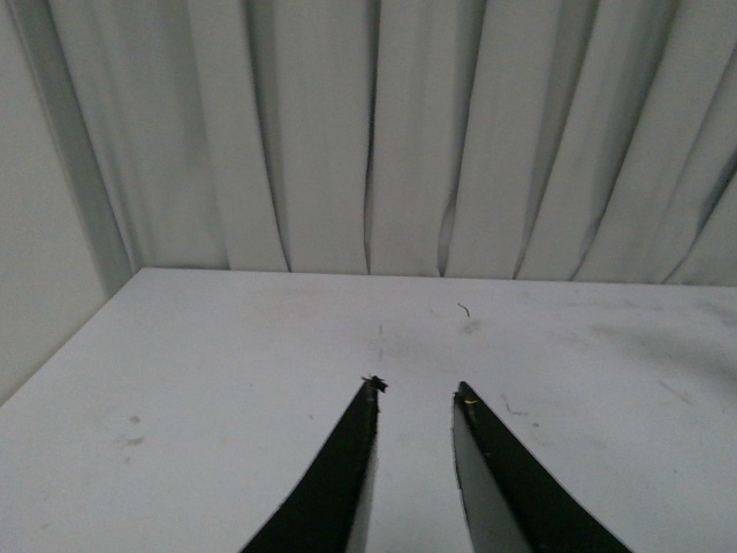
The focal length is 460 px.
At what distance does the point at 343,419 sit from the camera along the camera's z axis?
8.4 centimetres

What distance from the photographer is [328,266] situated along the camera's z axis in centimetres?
71.5

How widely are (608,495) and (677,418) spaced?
0.14 meters

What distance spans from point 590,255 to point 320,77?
44.8 centimetres

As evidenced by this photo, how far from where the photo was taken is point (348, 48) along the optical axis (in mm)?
516

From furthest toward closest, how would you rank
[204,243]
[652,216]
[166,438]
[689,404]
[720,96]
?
[204,243] > [652,216] > [720,96] > [689,404] > [166,438]

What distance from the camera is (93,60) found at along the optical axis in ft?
1.77

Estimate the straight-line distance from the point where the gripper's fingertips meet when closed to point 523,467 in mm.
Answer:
34

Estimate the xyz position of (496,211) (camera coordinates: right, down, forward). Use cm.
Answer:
(17.4, -9.8, 62.5)

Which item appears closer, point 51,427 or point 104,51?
point 51,427

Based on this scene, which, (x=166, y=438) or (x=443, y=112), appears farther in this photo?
(x=443, y=112)

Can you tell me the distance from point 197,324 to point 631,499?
0.52 m

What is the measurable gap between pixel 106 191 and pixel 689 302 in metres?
0.85

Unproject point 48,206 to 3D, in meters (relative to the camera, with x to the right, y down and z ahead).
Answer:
(-0.379, -0.091, 0.538)

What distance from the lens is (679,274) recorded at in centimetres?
68.6

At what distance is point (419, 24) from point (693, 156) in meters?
0.38

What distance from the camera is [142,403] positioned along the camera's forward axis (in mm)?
490

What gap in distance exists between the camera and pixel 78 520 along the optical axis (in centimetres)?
37.6

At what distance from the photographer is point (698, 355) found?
56.5 cm

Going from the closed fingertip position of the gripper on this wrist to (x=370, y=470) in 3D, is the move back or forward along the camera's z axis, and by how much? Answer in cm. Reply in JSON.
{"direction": "back", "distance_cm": 1.9}

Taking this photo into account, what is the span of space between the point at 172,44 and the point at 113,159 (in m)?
0.18

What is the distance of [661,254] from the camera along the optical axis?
0.66 m

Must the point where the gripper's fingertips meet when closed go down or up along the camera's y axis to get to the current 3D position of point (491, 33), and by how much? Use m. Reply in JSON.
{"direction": "up", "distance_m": 0.292}

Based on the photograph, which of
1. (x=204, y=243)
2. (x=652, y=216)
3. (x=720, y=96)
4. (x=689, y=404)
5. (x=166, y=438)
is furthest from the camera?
(x=204, y=243)

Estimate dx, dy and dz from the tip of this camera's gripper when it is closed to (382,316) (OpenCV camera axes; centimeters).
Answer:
(1.0, 2.4, 52.9)

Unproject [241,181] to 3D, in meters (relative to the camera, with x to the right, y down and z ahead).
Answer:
(-0.172, -0.137, 0.619)

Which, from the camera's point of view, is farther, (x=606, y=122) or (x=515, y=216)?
(x=515, y=216)
